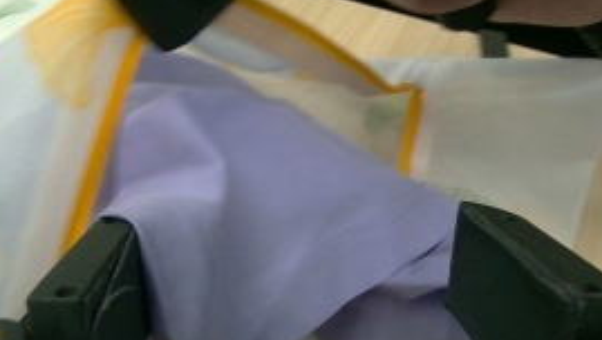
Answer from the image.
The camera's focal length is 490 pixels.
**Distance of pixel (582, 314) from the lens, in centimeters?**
7.1 centimeters.

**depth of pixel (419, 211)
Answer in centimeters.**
18.5 centimeters.

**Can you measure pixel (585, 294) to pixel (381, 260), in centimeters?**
10.5 centimeters.

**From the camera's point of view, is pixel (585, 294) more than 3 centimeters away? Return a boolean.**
True

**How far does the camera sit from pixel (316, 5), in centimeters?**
40.5 centimeters.

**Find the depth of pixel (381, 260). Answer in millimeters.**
175 millimeters.

